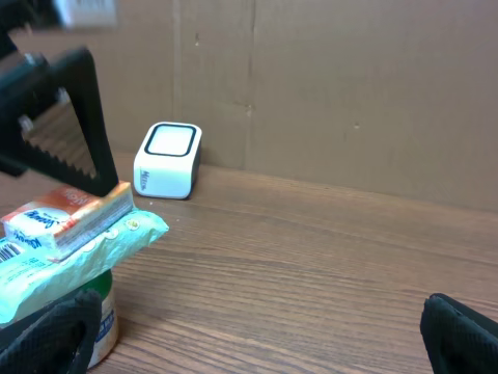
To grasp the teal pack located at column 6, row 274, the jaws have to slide left.
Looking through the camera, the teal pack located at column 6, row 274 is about 0.209 metres away.
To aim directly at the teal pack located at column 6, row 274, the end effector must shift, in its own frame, down.
